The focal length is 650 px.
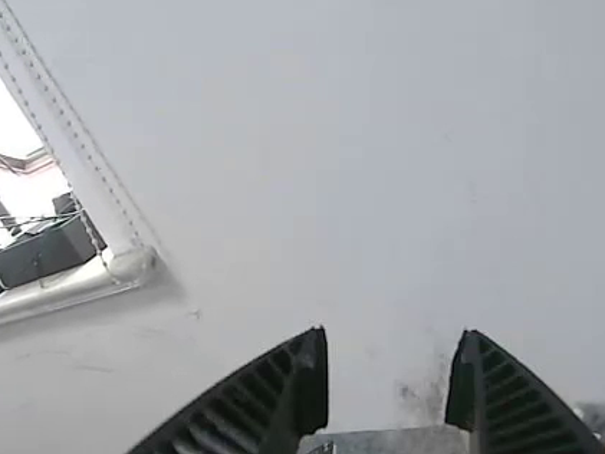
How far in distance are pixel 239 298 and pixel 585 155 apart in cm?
37.5

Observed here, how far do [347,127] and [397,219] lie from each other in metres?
0.089

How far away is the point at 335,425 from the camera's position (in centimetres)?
71.4

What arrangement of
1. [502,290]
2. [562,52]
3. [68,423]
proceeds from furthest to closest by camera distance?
[68,423] > [502,290] > [562,52]

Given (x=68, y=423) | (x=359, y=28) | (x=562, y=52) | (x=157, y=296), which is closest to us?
(x=562, y=52)

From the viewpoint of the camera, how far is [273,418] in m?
0.100

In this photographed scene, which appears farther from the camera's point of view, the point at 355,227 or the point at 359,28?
the point at 355,227

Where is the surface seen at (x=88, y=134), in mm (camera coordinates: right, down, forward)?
(-204, -89, 650)

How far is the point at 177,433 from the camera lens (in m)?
0.096

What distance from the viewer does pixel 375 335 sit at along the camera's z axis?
0.620 metres

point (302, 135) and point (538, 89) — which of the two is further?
point (302, 135)

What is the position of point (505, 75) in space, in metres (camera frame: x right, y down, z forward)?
(0.141, -0.106, 0.440)

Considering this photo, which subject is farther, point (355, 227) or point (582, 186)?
point (355, 227)

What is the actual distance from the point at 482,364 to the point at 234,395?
0.042m

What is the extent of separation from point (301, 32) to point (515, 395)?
433 millimetres

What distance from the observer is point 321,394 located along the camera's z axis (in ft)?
0.389

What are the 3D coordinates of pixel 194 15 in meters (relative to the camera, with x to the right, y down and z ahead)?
(-0.086, -0.170, 0.531)

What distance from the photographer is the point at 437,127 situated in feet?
1.585

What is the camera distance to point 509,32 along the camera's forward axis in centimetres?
42.4

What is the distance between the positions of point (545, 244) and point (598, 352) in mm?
110

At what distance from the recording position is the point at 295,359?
4.55 inches

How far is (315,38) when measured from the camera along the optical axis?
492 millimetres

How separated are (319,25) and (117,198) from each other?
11.87 inches
